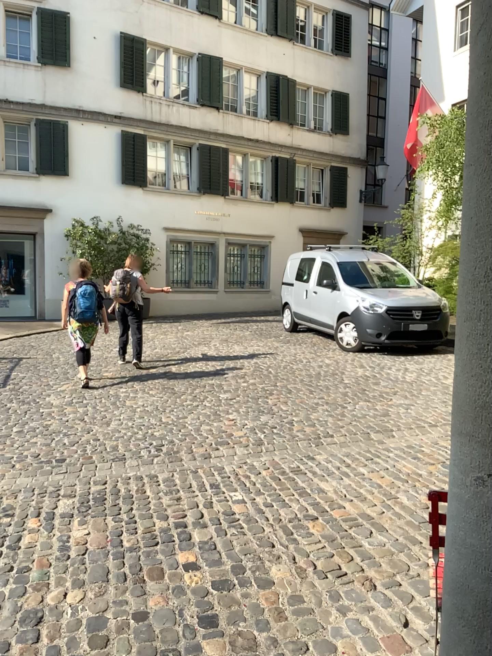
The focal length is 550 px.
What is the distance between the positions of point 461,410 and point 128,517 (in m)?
2.56

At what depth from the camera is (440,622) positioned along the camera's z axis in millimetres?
1220

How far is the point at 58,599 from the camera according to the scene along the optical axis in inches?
96.0

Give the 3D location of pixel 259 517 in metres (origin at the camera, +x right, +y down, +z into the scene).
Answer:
(0.07, 1.13, 3.23)

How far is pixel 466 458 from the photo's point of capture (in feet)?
3.74

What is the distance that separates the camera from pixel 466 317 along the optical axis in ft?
3.72

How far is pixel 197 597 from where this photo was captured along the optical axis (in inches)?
96.2

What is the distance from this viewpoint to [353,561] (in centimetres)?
270

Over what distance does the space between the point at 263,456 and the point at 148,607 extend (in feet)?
6.54

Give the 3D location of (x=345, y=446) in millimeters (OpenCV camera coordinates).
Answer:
(804, 974, 4461)

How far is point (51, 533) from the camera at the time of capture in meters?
3.06

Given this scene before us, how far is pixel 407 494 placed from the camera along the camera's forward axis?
349cm

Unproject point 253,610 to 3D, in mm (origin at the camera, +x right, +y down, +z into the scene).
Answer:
(28, 1211, 2342)

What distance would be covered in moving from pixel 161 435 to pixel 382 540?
236 cm

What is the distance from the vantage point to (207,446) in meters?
4.51

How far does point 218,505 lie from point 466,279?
8.76 ft
